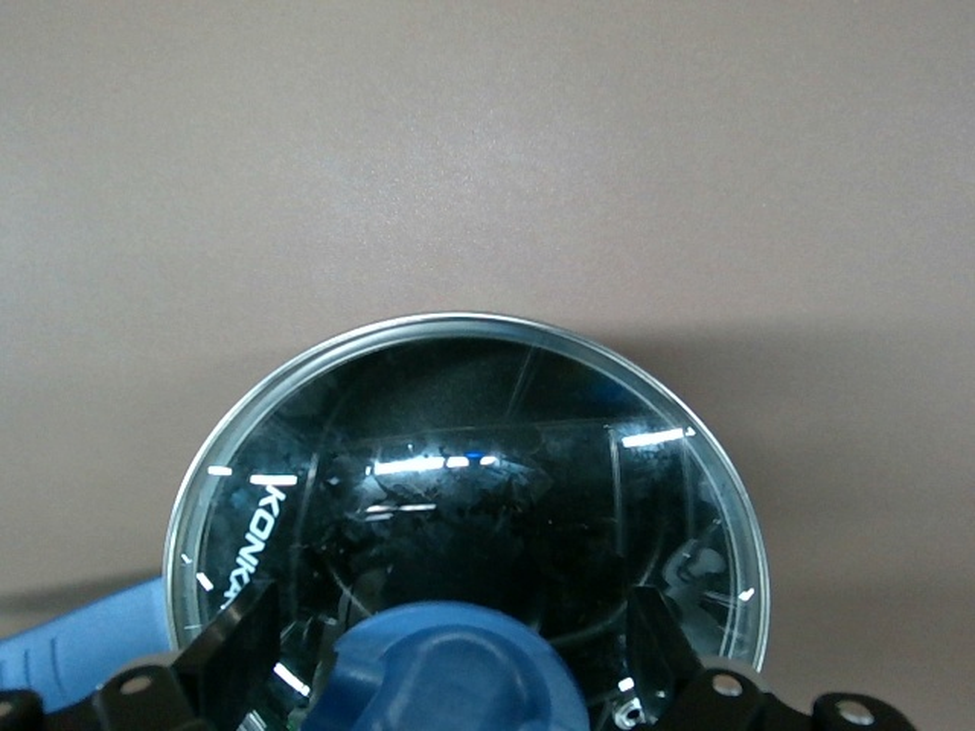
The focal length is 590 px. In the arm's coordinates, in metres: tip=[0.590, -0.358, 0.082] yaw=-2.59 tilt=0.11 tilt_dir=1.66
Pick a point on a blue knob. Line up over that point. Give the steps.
Blue knob: pixel (459, 678)
Where the gripper would land: (455, 595)
Offset right in the picture ≈ 0.006 m
Offset up in the picture ≈ 0.006 m (as if seen from straight overhead; perspective puts the point's pixel below the landing spot)
Picture right, in the arm's axes = (cos(yaw), sin(yaw)) = (cos(-2.59), sin(-2.59)) = (-0.852, -0.524)
Picture up, in the arm's axes = (-sin(yaw), cos(yaw)) = (0.524, -0.852)
Move = offset right × picture right + offset up × picture up = 0.006 × (-0.852, -0.524) + 0.006 × (0.524, -0.852) = (-0.002, -0.008) m
Goal = tip + move = (0.590, -0.358) + (-0.002, -0.008) = (0.588, -0.366) m
Distance to move = √((-0.002)² + (-0.008)²) = 0.008 m
Lined up before the move (within 0.02 m)? 0.008 < 0.02, so yes
